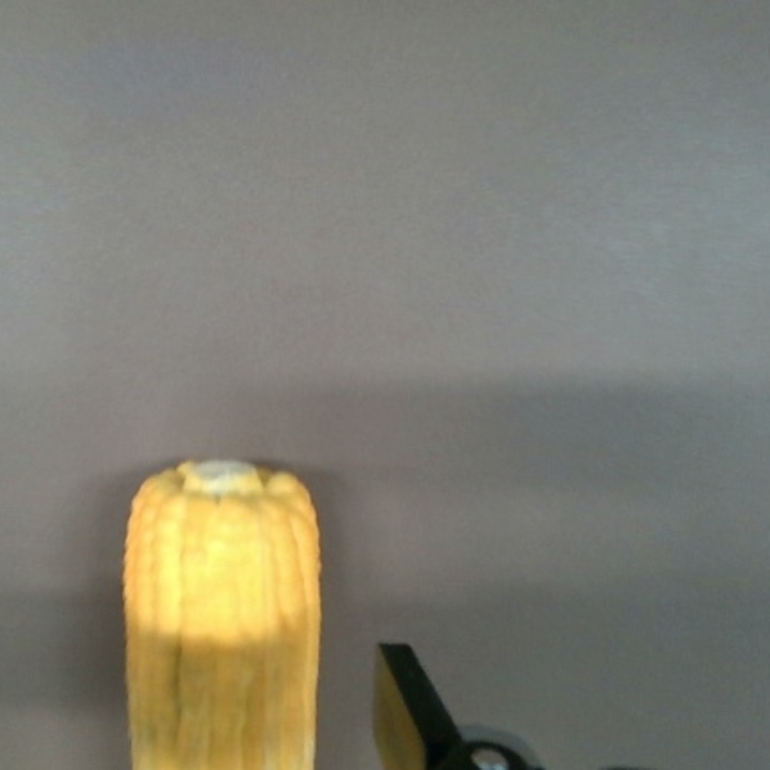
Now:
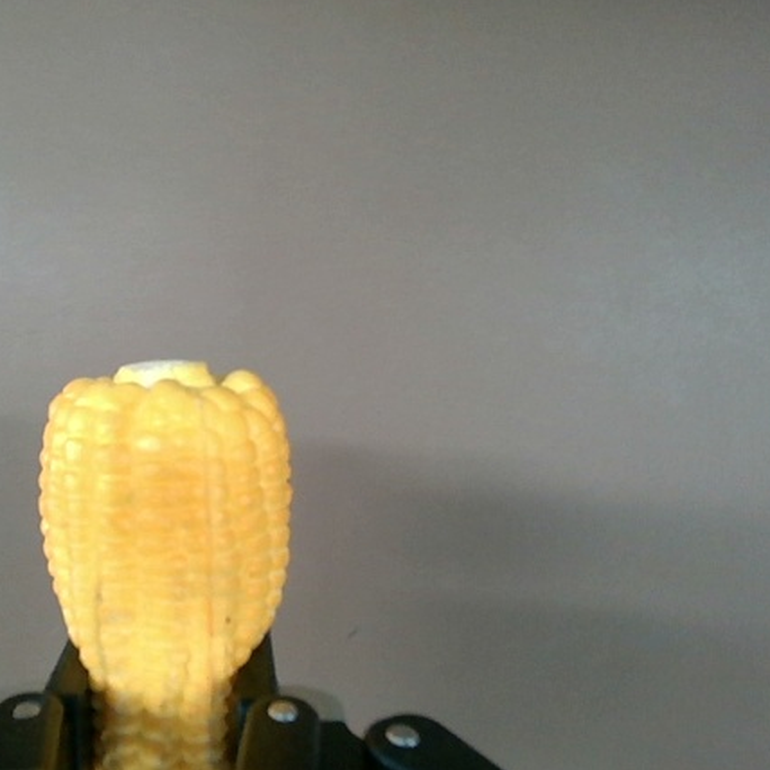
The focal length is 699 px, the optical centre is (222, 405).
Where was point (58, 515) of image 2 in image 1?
moved
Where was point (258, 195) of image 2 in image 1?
[63, 155]
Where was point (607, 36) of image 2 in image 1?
out of view
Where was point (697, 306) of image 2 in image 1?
out of view
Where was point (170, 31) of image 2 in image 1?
out of view
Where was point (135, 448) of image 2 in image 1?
moved
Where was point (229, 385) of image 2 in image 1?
moved
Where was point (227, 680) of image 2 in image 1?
moved
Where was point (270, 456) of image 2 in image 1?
moved
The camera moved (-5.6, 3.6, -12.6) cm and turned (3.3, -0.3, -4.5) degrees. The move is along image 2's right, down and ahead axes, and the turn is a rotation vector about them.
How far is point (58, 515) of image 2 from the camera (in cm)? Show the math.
Match in image 1: it moved, so can't triangulate
Depth ≈ 12.8 cm
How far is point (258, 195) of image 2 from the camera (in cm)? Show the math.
Match in image 1: (63, 155)
Lens distortion: small
With the camera's turn undone = (63, 155) rotated by (-3.3, 0.3, 4.5) degrees = (88, 189)
Shift in x = 88 − 258 = -170 px
Pixels from centre = 88 − 222 = -134 px
Depth = (focal length × move right − pixels from centre × move ahead) ÷ shift = (699 × (-5.6) − (-134) × (-12.6)) ÷ (-170) = (-3914.4 − 1688.4) ÷ (-170) = -5602.8 ÷ (-170) = 33.0 cm
